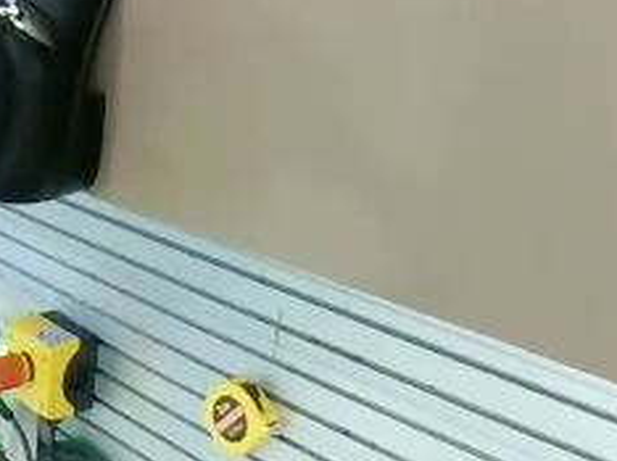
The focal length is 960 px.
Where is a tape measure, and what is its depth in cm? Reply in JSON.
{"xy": [243, 417], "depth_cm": 74.5}
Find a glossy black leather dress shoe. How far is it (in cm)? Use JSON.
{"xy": [19, 22], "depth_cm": 55.6}
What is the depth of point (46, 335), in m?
0.88
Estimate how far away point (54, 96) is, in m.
0.58
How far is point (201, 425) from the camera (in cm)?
81.3
